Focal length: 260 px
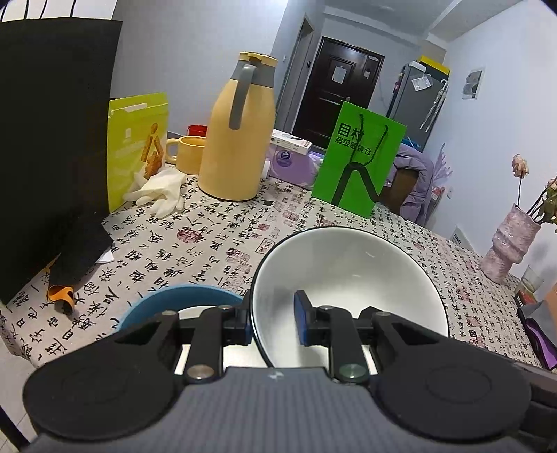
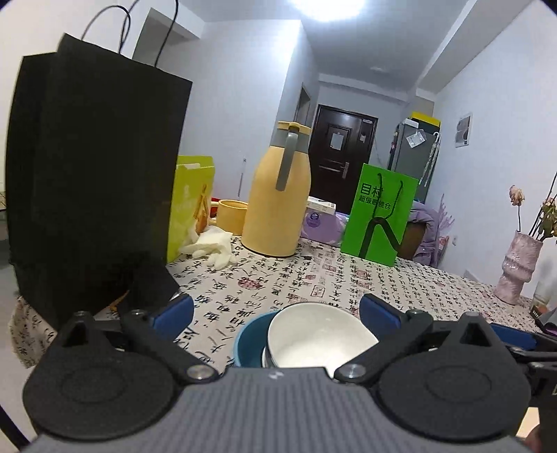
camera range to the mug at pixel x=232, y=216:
69.1 cm
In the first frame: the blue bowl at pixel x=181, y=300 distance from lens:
24.4 cm
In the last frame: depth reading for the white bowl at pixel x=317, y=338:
26.3 cm
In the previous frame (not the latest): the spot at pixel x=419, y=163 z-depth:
117.4 cm
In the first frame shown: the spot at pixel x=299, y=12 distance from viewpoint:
238.6 cm
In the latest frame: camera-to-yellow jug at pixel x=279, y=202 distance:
57.8 cm
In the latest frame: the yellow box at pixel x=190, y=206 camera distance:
50.6 cm
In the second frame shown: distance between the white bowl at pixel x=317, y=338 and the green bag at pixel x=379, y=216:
54.4 cm
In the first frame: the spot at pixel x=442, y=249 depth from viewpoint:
68.2 cm
